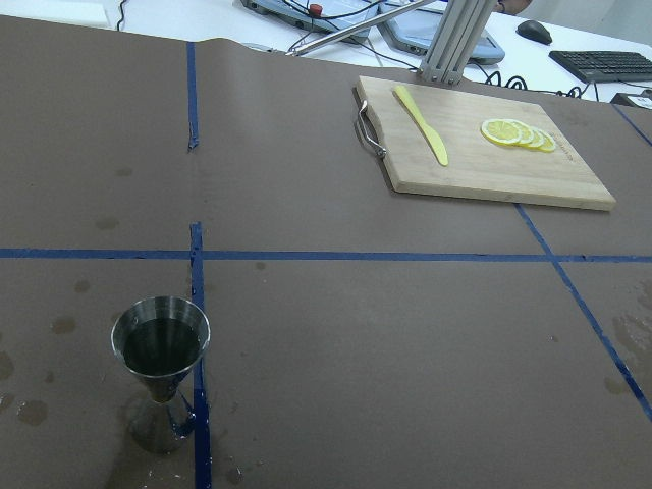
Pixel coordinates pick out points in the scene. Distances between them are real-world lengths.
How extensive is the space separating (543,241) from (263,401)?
0.40m

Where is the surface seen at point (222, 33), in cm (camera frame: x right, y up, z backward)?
(-20.6, 42.5, -94.0)

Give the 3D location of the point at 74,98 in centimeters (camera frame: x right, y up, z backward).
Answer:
(-28.3, 16.7, -53.1)

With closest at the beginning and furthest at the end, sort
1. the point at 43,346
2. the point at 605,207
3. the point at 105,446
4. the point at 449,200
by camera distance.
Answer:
the point at 105,446
the point at 43,346
the point at 449,200
the point at 605,207

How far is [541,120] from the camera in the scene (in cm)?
75.7

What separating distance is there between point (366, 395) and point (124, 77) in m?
0.48

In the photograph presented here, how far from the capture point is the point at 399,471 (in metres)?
0.34

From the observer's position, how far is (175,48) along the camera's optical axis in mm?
657

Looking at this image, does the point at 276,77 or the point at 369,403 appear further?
the point at 276,77

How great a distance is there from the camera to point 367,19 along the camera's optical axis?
104.4cm

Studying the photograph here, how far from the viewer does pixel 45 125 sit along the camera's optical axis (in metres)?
0.49

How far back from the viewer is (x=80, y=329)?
13.96 inches

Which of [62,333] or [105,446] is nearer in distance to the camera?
[105,446]

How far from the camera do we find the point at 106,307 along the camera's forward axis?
1.220 feet

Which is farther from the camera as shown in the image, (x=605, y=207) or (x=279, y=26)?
(x=279, y=26)

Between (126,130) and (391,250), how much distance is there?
315 millimetres

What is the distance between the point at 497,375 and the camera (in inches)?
16.63

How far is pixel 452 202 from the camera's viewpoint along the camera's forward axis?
1.901ft

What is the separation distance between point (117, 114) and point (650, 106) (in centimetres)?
113.2

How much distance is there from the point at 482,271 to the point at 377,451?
0.24 meters

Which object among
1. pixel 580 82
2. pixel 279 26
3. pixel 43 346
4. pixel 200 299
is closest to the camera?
pixel 43 346

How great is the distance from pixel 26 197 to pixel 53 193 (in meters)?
0.02

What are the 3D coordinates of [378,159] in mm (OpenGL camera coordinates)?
(66, 111, -601)
